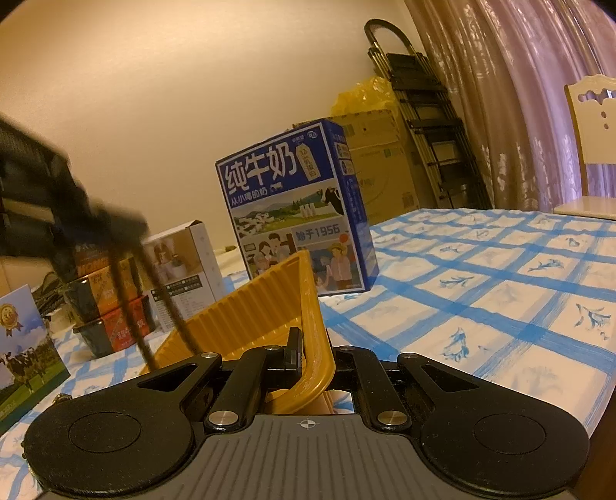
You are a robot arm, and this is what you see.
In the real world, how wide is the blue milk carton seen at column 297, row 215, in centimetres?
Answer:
around 23.7 centimetres
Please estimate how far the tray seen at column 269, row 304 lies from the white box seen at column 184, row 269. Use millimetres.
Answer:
around 254 millimetres
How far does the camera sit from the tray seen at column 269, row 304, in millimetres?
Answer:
around 335 millimetres
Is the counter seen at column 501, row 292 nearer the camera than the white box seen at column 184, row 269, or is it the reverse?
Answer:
the counter
